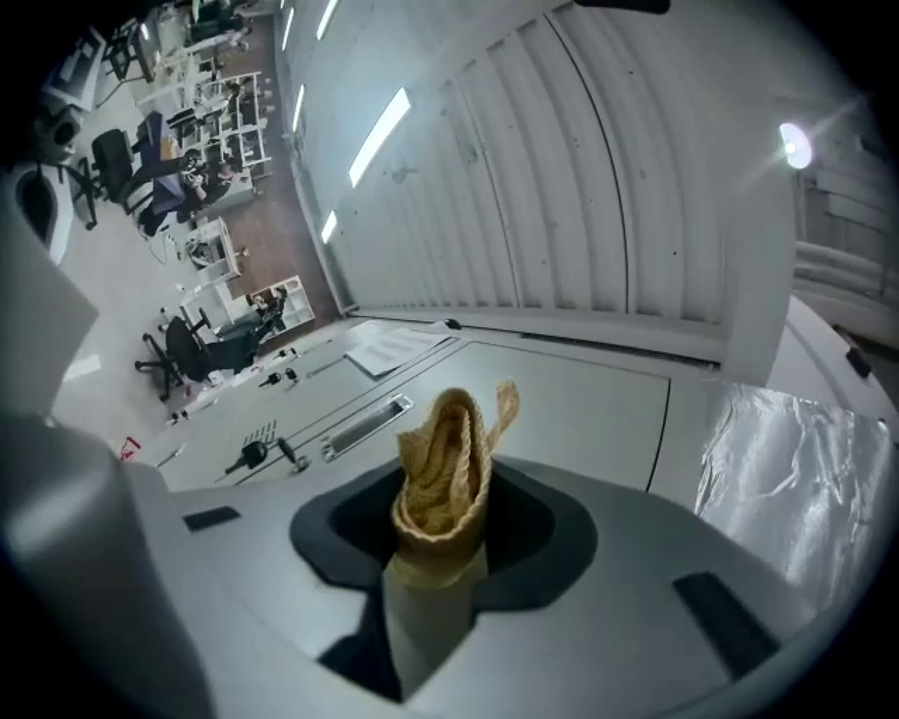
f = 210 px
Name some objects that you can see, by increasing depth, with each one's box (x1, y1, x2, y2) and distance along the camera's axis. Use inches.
1. key: [277, 438, 309, 473]; 6.8 in
2. white paper sheet: [346, 329, 448, 376]; 15.9 in
3. white shelf: [268, 275, 315, 331]; 165.7 in

